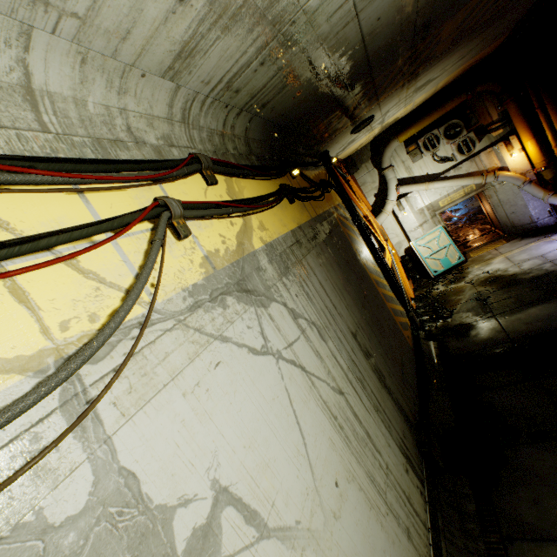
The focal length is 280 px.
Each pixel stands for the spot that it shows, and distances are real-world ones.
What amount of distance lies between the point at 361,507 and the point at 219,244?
3055mm

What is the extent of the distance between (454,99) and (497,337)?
9.58 m

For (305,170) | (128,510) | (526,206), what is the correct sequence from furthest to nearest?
(526,206) > (305,170) > (128,510)

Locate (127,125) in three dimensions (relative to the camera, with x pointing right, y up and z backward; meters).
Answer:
(-1.35, 1.37, -2.50)

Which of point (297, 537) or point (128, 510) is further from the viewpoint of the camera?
point (297, 537)

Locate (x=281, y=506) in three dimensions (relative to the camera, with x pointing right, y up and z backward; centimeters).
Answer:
(2, -171, -208)

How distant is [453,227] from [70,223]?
68.5 feet

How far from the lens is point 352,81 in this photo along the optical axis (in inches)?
207

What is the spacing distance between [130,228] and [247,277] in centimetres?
133

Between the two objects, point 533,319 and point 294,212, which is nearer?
point 294,212

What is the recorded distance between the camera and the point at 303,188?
19.5ft

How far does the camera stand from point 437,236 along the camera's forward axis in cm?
1307

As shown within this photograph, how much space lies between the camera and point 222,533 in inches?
65.6

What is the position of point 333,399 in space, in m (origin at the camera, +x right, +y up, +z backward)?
(0.66, -1.44, -3.32)

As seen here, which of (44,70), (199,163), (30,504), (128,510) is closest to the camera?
(30,504)

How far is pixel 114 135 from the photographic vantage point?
235 cm

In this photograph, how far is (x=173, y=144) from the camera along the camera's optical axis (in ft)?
9.76

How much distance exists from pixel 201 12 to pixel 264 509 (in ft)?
12.4

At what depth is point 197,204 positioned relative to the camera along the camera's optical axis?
273 centimetres

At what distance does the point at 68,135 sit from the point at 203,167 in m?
1.30

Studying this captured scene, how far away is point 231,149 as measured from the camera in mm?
4027

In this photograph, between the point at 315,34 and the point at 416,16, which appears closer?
the point at 315,34

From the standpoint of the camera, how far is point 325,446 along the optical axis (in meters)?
2.81
